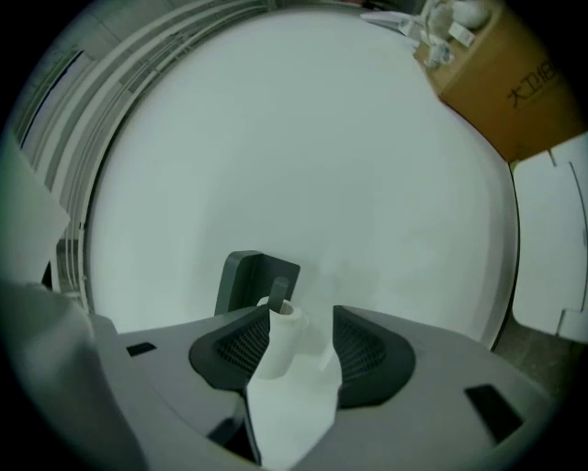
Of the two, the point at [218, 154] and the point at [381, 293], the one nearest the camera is the point at [381, 293].
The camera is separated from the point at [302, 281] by 25.8 centimetres.
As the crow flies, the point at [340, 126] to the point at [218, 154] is 30.5 centimetres.
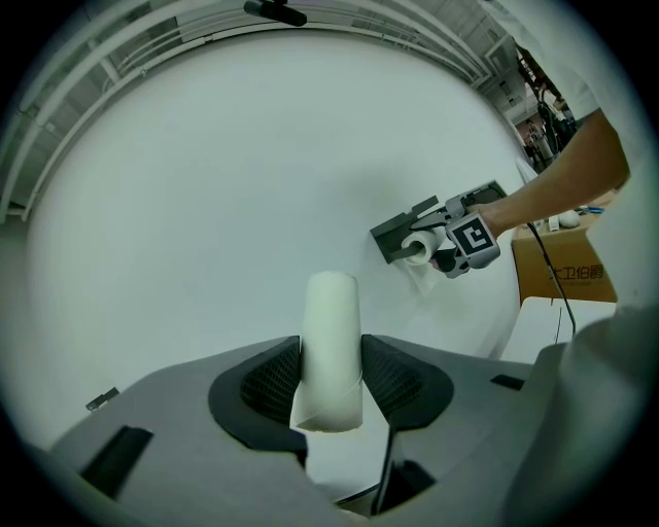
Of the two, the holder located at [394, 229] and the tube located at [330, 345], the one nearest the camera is the tube.
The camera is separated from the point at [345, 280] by 11.2 centimetres.
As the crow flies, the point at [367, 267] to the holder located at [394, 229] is 11.7 centimetres.
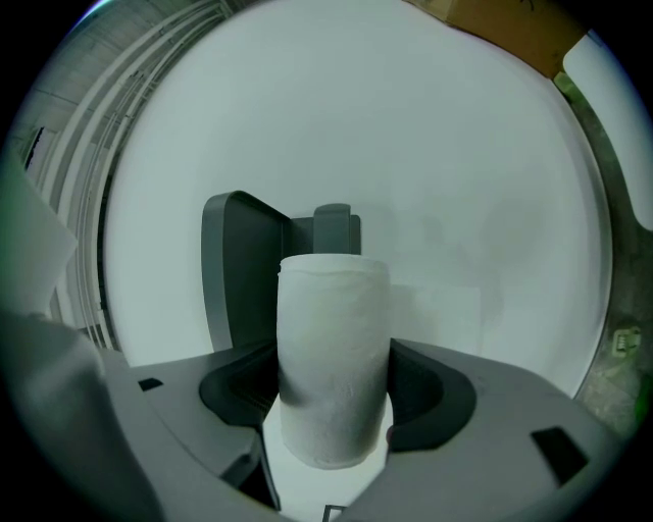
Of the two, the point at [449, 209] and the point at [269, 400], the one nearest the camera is the point at [269, 400].
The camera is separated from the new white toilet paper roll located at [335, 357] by 6.2 centimetres.
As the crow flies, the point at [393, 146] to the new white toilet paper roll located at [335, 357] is 22.2 centimetres.
